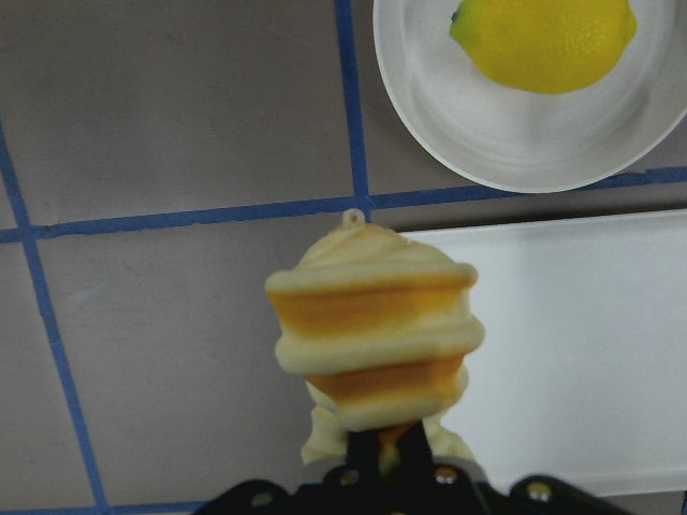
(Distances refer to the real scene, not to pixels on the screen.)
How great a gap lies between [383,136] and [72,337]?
10.67 inches

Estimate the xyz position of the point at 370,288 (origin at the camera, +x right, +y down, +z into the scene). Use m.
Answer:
(0.007, 0.008, 0.130)

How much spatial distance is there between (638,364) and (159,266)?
352 millimetres

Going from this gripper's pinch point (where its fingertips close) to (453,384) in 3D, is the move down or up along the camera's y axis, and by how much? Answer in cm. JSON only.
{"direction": "up", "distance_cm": 2.3}

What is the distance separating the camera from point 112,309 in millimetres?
364

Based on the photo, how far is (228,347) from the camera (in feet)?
1.213

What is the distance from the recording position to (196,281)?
1.168 feet

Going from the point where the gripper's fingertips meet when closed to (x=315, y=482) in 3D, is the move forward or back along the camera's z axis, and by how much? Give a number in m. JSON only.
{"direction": "back", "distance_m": 0.042}

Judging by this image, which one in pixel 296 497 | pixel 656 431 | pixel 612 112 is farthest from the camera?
pixel 656 431

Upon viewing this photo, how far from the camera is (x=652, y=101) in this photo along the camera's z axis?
0.301 metres

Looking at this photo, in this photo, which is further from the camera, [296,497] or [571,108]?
[571,108]

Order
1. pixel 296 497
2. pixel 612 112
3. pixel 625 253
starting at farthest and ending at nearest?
pixel 625 253
pixel 612 112
pixel 296 497

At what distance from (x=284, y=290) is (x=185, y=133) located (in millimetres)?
233

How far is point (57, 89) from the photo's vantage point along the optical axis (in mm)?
321

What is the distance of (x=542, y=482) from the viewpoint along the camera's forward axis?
0.106 meters

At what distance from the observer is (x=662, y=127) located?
29.5 centimetres

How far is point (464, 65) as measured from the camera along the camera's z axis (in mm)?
307

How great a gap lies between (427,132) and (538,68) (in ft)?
0.233

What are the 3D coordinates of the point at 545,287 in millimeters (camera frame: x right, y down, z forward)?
(140, 19, 347)

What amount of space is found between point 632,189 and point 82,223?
0.374 meters

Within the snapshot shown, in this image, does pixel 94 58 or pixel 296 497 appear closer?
pixel 296 497

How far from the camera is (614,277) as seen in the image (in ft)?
1.128

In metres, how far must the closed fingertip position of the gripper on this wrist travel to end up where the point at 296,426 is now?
0.243

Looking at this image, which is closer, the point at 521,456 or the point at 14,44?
the point at 14,44

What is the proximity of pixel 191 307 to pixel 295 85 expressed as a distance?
0.564ft

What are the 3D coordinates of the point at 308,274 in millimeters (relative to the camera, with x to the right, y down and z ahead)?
(-10, 4, 133)

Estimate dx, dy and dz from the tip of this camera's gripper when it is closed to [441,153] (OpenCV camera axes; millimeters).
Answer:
(46, -121, 140)
